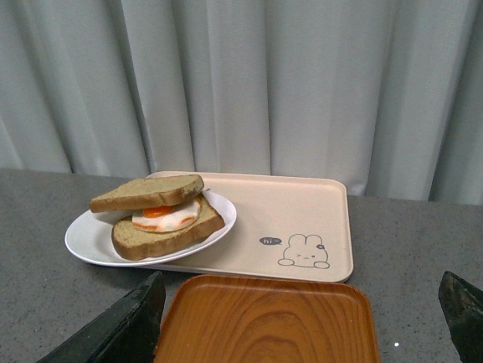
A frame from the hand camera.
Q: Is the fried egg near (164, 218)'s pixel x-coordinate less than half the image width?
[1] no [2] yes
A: [2] yes
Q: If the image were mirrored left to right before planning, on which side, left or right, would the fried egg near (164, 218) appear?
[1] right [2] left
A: [1] right
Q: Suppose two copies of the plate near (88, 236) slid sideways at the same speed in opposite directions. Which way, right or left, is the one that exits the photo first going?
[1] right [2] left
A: [2] left
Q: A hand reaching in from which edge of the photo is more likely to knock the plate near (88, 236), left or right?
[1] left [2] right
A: [1] left
